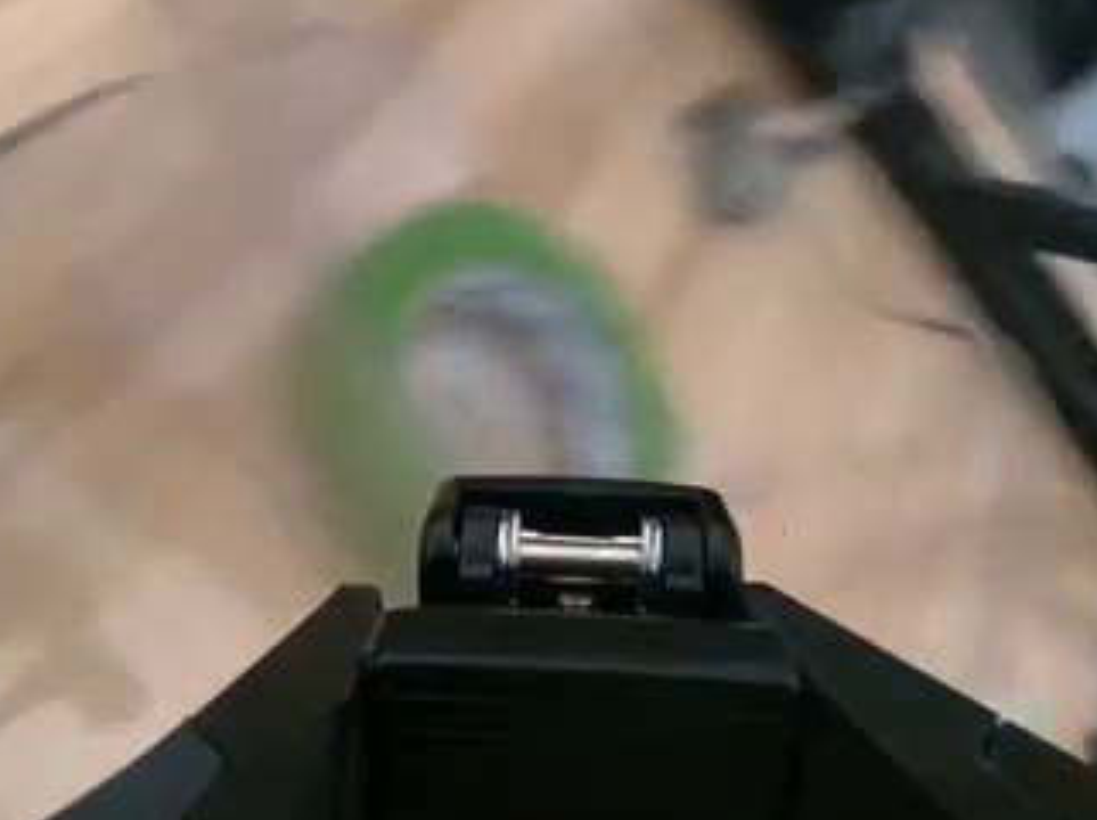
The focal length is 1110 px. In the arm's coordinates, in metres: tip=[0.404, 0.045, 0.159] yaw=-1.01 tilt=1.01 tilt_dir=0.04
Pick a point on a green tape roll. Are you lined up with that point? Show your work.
Green tape roll: at (473, 257)
Where the gripper would land if lowered vertically: (566, 644)
Offset right in the image ≈ 0.098 m (as if seen from straight overhead; perspective puts the point's pixel left of the landing spot)
Offset up in the image ≈ 0.176 m
Image right, in the arm's axes = (cos(yaw), sin(yaw)) = (cos(-1.01), sin(-1.01)) = (0.532, -0.847)
Image up, in the arm's axes = (-sin(yaw), cos(yaw)) = (0.847, 0.532)
Move = offset right · image right + offset up · image up = 0.098 · (0.532, -0.847) + 0.176 · (0.847, 0.532) = (0.201, 0.011) m
New position = tip + move = (0.404, 0.045) + (0.201, 0.011) = (0.605, 0.056) m
Distance to move = √(0.201² + 0.011²) = 0.201 m
Lined up (within 0.02 m)? 0.201 ≥ 0.02, so no
